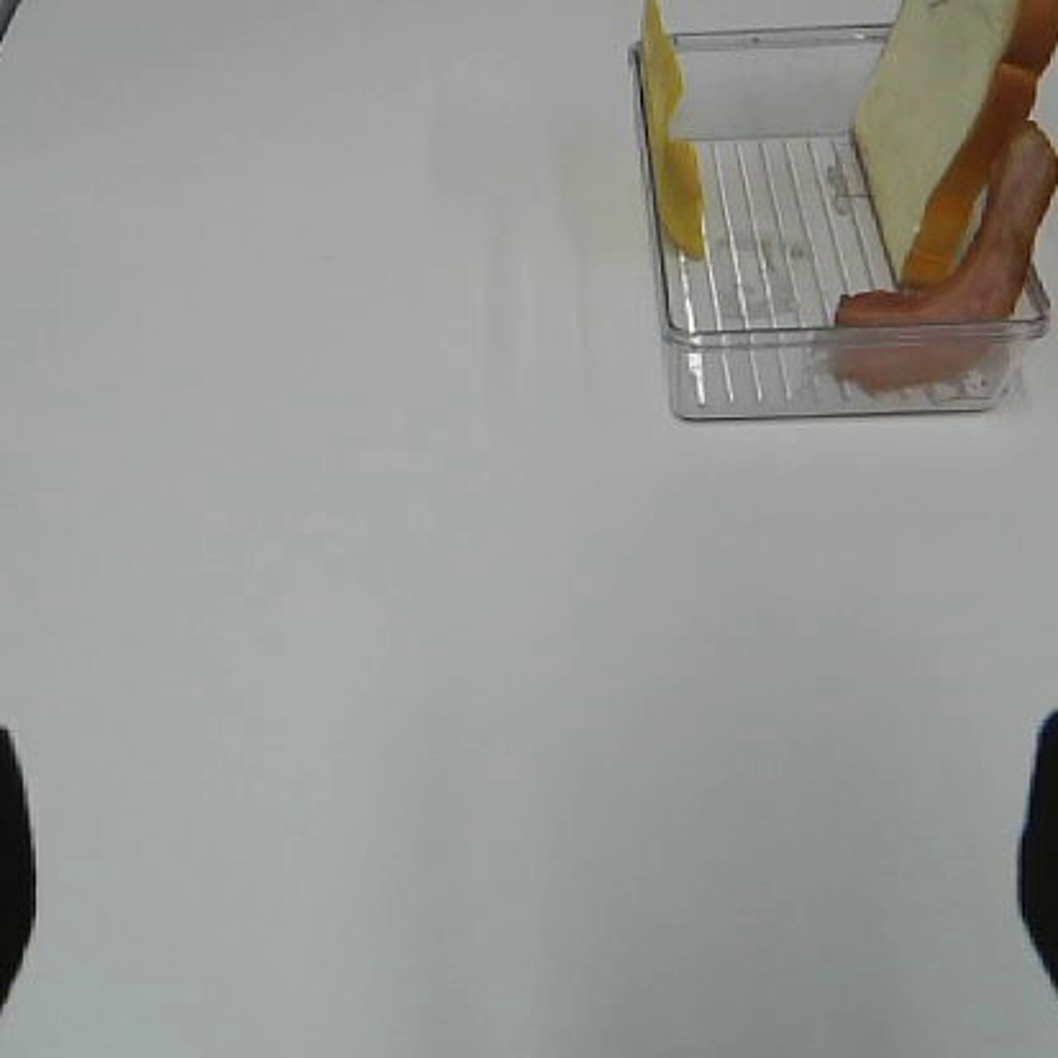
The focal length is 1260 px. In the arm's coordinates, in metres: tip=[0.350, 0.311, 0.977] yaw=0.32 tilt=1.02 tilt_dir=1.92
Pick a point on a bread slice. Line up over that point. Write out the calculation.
Bread slice: pixel (949, 98)
Spot straight below the gripper: below the image
Error right in the image ~ 0.156 m
Error up in the image ~ 0.358 m
Image right, in the arm's axes = (cos(yaw), sin(yaw)) = (cos(0.32), sin(0.32)) = (0.949, 0.315)
Image up, in the arm's axes = (-sin(yaw), cos(yaw)) = (-0.315, 0.949)
Move = error right * image right + error up * image up = 0.156 * (0.949, 0.315) + 0.358 * (-0.315, 0.949) = (0.035, 0.389) m
Target = tip + move = (0.350, 0.311) + (0.035, 0.389) = (0.385, 0.700) m
Distance to move = sqrt(0.035**2 + 0.389**2) = 0.391 m
Lined up to begin with (within 0.02 m)? 0.391 >= 0.02, so no
